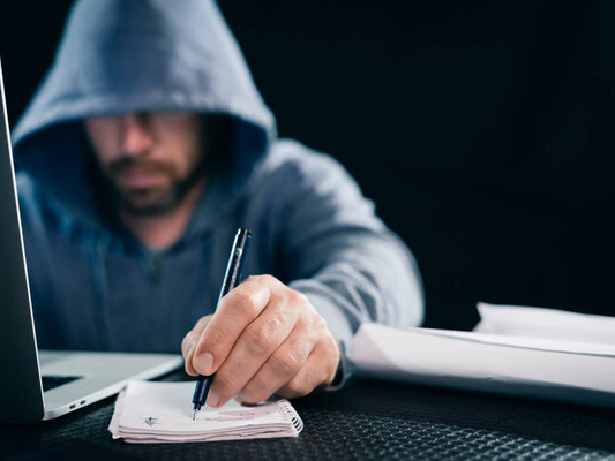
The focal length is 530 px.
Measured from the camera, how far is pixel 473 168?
175 centimetres

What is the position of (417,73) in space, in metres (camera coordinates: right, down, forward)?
(0.36, -0.52, 1.78)

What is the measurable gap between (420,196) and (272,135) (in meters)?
0.62

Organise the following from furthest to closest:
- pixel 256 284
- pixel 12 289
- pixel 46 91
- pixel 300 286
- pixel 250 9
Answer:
pixel 250 9 > pixel 46 91 > pixel 300 286 > pixel 256 284 > pixel 12 289

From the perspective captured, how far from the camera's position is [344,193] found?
5.08ft

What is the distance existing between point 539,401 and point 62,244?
4.24ft

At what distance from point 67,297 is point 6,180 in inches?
44.2

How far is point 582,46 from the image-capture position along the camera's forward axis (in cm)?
167

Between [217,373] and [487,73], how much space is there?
1537mm

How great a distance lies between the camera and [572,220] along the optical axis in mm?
1714

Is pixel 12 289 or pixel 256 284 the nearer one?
pixel 12 289

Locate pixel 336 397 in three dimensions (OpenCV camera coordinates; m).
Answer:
(0.03, 0.18, 0.59)

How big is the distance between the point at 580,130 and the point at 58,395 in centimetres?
165

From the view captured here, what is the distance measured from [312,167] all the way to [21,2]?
1.34m

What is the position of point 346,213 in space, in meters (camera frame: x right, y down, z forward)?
(0.10, -0.04, 1.39)

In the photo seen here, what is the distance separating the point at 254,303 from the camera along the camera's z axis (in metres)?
0.51

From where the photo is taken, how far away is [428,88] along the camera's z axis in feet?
5.84

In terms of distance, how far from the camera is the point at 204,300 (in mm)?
1447

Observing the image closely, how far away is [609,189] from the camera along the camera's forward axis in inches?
66.3

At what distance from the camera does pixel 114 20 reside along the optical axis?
1.25 meters

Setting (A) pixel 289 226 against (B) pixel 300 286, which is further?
(A) pixel 289 226

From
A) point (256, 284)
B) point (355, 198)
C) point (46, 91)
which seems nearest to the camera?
point (256, 284)

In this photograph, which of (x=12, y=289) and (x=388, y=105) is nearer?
(x=12, y=289)
